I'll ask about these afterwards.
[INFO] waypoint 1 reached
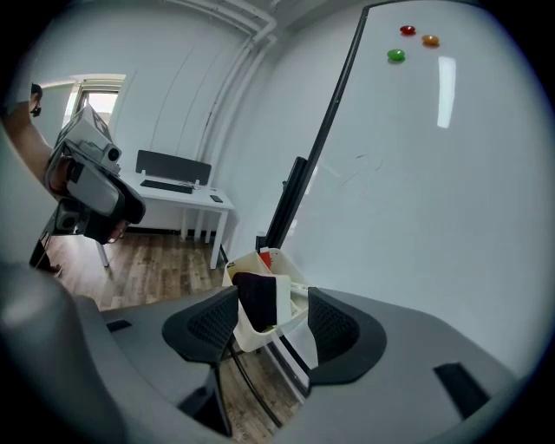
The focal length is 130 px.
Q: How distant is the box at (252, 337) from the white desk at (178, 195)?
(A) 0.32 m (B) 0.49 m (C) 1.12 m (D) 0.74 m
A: (C)
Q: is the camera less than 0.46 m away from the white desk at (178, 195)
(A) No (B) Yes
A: (A)
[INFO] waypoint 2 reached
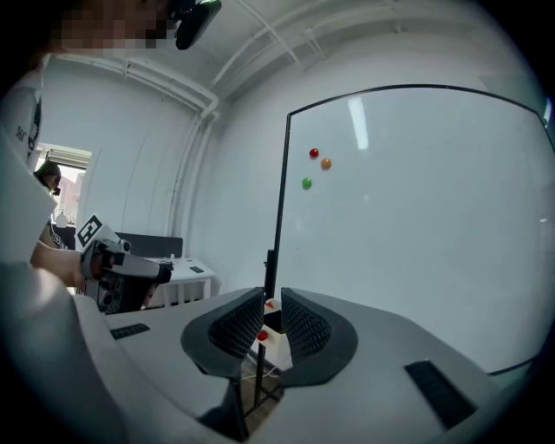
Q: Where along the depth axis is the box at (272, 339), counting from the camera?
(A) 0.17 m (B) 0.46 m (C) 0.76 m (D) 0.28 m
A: (D)
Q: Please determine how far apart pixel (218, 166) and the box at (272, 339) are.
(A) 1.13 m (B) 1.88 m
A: (B)
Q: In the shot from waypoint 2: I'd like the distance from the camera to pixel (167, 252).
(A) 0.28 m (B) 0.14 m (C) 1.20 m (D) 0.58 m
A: (C)
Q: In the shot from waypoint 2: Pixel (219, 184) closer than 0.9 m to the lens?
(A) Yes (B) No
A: (B)
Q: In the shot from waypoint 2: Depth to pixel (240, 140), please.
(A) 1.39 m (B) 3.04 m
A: (A)
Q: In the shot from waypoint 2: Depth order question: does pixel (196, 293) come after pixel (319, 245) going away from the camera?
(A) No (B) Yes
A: (B)
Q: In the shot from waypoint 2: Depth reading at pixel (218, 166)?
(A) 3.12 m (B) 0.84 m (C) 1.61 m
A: (C)
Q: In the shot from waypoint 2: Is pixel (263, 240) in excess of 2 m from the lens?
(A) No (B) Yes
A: (A)
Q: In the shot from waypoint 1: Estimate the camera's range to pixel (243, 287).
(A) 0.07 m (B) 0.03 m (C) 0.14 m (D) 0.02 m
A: (C)
